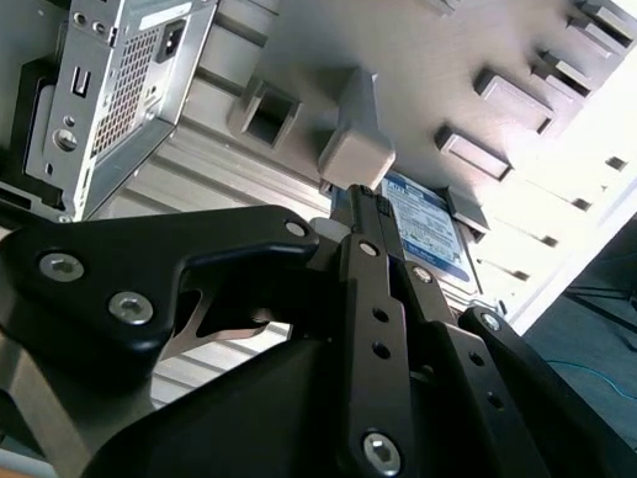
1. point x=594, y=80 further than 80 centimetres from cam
No.
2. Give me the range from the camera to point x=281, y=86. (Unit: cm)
~35 centimetres.
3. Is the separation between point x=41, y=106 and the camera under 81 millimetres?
No.
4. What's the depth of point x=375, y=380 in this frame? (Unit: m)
~0.08 metres.
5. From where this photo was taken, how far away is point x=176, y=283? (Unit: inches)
~3 inches.
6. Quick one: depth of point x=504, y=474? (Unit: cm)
~7 centimetres.
